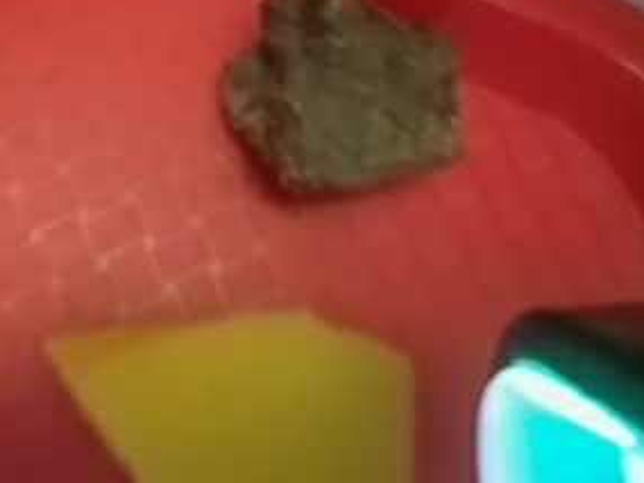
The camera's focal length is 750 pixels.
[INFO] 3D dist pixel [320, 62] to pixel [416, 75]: 0.016 m.
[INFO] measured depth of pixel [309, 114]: 0.116 m.
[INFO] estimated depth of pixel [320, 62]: 0.116 m.
